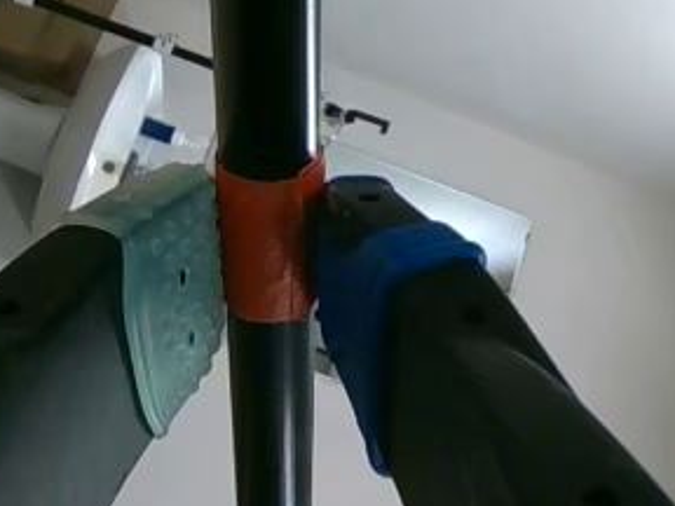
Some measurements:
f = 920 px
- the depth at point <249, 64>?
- Roughly 11 centimeters
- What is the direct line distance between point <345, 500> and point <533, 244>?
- Roughly 87 centimeters
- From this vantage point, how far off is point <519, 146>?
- Roughly 263 centimeters
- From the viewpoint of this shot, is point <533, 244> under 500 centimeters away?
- Yes
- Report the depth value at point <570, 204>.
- Roughly 265 centimeters
